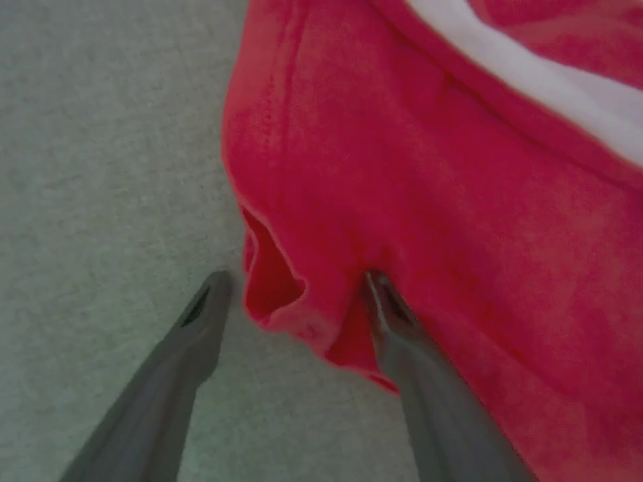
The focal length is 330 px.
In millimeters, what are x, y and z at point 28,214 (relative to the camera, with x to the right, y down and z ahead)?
(-95, -8, 101)

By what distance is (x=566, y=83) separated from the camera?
0.330 ft

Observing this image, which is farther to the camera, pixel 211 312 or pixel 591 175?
pixel 591 175

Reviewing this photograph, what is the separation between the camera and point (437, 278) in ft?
0.35

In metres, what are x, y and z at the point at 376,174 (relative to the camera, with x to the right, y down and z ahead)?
(0.017, -0.021, 0.103)

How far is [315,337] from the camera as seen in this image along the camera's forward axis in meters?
0.10

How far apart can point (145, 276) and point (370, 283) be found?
0.07m

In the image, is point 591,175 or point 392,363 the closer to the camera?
point 392,363

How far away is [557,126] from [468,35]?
40mm

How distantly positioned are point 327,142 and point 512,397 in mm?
101

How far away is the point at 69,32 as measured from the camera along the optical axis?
0.10 metres

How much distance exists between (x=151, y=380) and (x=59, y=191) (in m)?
0.08

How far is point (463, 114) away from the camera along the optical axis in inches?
4.23

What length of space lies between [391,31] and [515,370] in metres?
0.12

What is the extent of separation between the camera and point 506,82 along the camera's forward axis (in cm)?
10.0

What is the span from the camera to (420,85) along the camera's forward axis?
10.5 cm

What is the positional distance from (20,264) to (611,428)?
0.20 metres

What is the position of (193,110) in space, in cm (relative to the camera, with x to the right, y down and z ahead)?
(-4.4, -4.4, 10.9)

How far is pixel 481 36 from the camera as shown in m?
0.10

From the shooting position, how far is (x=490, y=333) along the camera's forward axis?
0.11 meters

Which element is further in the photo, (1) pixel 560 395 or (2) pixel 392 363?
(1) pixel 560 395
